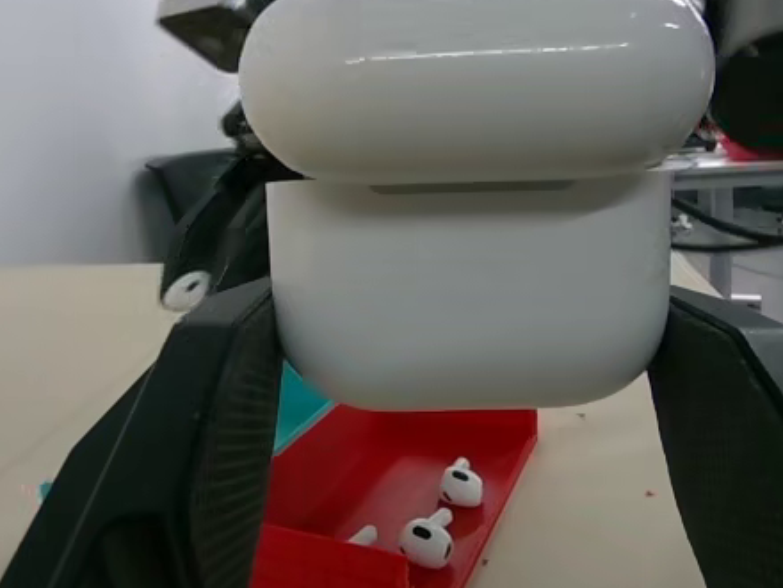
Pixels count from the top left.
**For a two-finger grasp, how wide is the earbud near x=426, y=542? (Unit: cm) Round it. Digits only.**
2

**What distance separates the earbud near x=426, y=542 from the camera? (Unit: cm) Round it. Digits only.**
27

